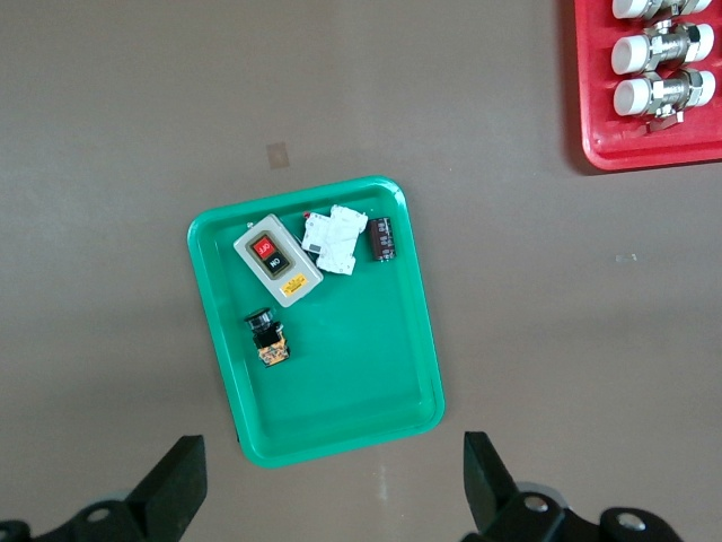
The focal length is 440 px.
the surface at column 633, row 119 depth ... 0.557 m
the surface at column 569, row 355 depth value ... 0.594 m
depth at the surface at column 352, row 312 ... 0.560 m
